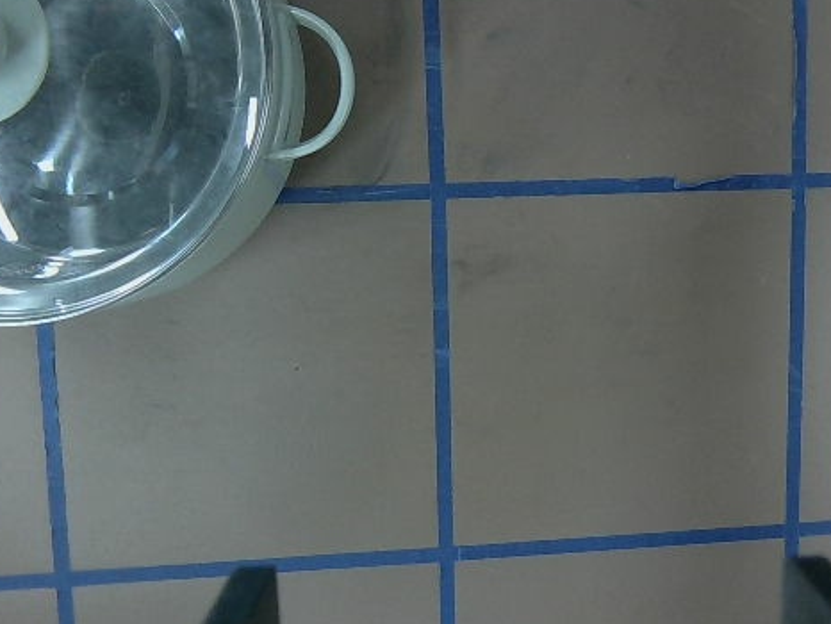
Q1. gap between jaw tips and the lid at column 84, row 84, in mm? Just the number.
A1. 370

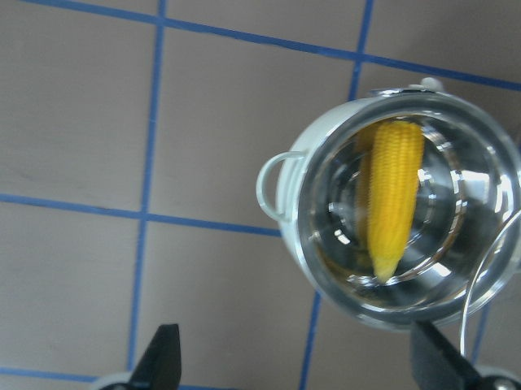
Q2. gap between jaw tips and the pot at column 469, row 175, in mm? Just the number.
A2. 333

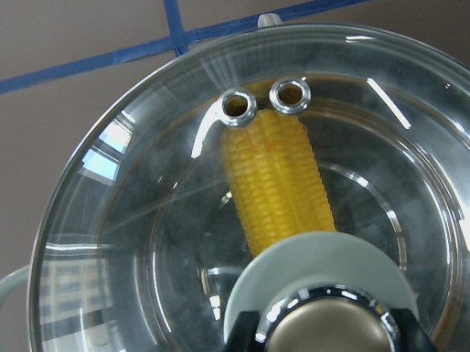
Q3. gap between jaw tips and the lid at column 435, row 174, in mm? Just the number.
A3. 104

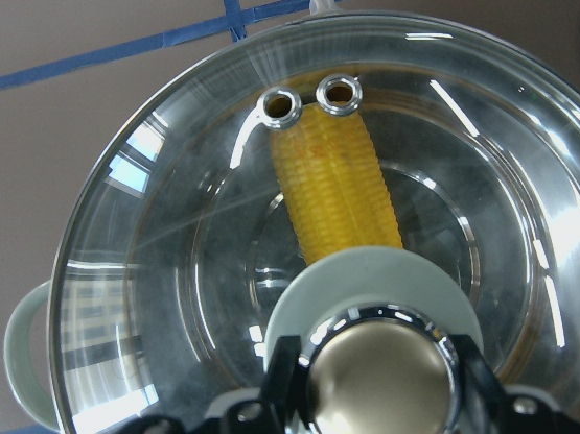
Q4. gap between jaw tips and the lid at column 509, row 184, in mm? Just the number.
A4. 120

